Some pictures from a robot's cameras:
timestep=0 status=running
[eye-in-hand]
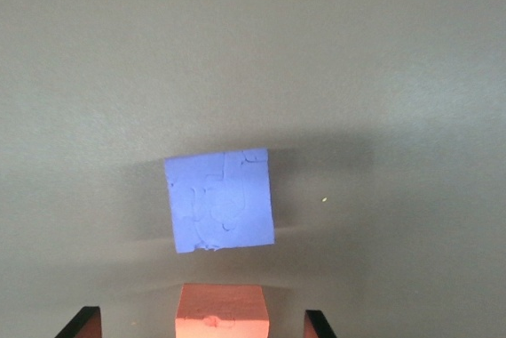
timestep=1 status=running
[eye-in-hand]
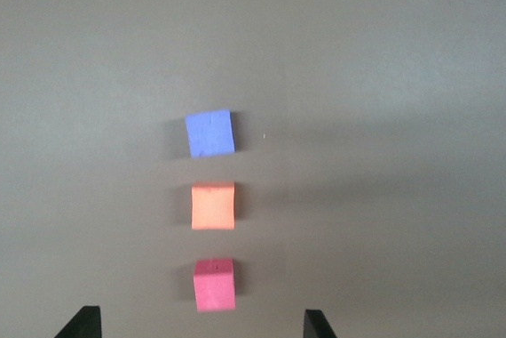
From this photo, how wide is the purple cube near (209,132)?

61 millimeters

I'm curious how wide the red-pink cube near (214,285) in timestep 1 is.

62 millimeters wide.

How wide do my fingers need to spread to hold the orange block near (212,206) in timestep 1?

62 millimeters, roughly.

